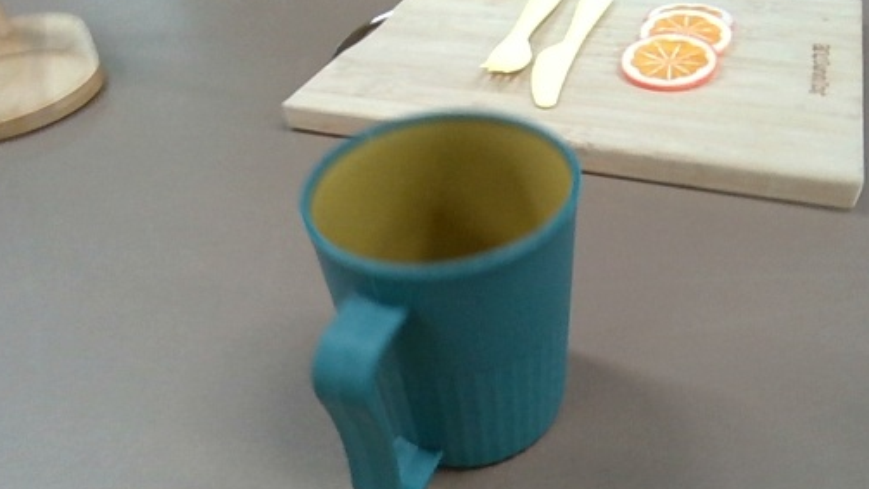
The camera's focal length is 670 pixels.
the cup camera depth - 17.9 centimeters
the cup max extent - 12.0 centimeters
